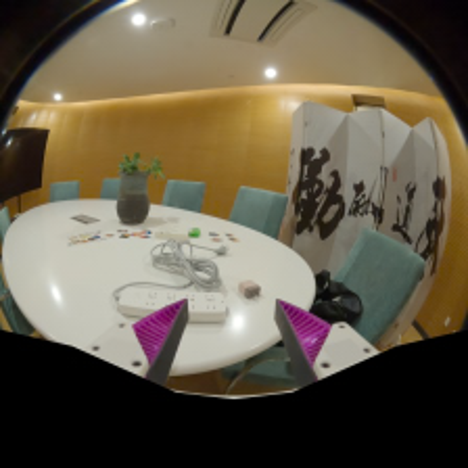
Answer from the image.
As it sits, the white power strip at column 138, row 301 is 0.03 metres tall.
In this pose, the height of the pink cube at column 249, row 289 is 0.03 metres.
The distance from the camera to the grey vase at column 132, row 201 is 0.83 metres.
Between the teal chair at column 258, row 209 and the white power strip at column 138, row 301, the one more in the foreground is the white power strip.
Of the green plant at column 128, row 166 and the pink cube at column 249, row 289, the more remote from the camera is the green plant.
